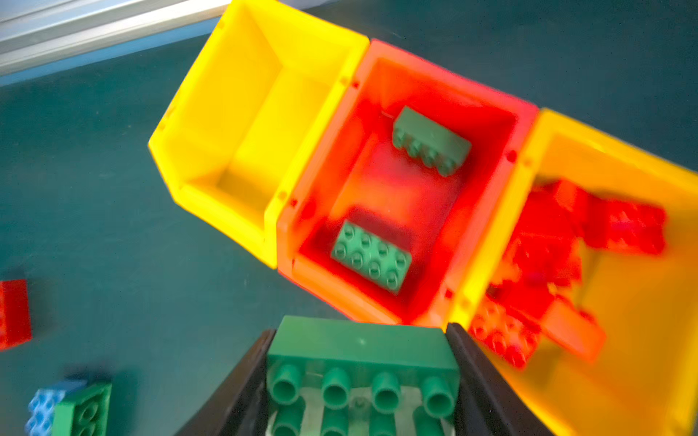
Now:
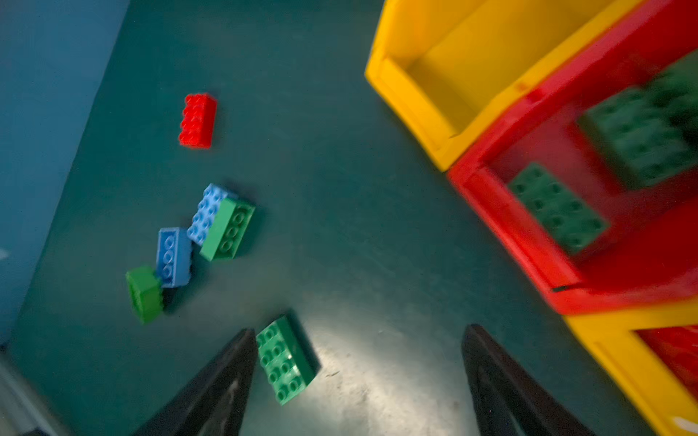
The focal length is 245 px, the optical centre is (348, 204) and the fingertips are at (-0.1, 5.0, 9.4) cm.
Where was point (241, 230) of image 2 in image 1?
[100, 421]
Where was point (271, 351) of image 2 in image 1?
out of view
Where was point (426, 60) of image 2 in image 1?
[234, 164]
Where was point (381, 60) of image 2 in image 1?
[180, 189]
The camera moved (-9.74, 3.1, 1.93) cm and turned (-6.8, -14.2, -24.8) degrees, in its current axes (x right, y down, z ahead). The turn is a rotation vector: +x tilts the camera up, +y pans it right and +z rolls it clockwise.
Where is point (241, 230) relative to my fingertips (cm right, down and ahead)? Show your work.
Same point in image 1: (100, 421)
Lens distortion: small
With the camera's turn undone = (100, 421) rotated by (6.8, 14.2, 24.8) degrees = (167, 260)
Shift in x = 167 - 241 = -74 px
Pixels from centre = 167 - 348 = -181 px
Depth = (focal length · move right - pixels from centre · move ahead) / shift = (245 · (-9.74) - (-181) · 1.93) / (-74) = (-2386.3 - (-349.33)) / (-74) = -2036.97 / (-74) = 27.5 cm
Right of the camera ≈ -12.1 cm
Down from the camera ≈ 2.7 cm
Offset = (right, down, depth) - fingertips = (-12.1, 2.7, 27.5) - (-0.1, 5.0, 9.4) = (-12.0, -2.3, 18.1) cm
Is that point where the fingertips would close? no
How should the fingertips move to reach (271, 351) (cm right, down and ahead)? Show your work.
Same point in image 1: out of view, so can't triangulate
Depth ≈ 23.9 cm
Right of the camera ≈ -7.5 cm
Down from the camera ≈ 13.4 cm
Offset = (right, down, depth) - fingertips = (-7.5, 13.4, 23.9) - (-0.1, 5.0, 9.4) = (-7.4, 8.4, 14.5) cm
Is that point where the fingertips would close? no
